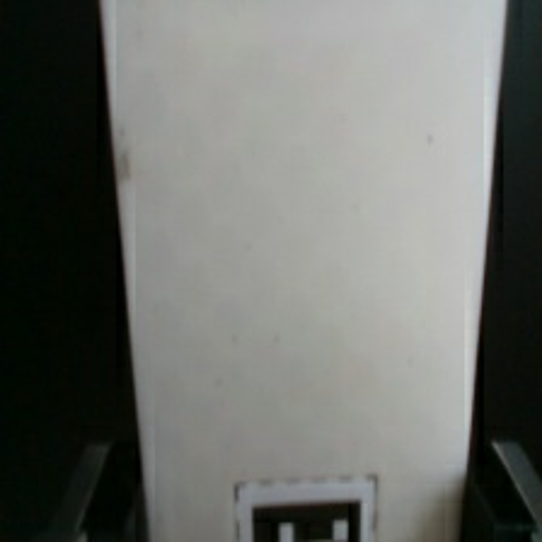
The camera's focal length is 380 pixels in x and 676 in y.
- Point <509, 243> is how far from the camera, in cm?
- It's roughly 25.4 cm from the lens.
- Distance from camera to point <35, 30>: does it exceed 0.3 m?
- no
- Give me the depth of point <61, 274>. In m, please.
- That's 0.224 m.
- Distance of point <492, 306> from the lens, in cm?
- Around 26.1 cm.
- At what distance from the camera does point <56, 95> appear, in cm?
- About 20.5 cm from the camera.
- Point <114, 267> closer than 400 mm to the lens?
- yes
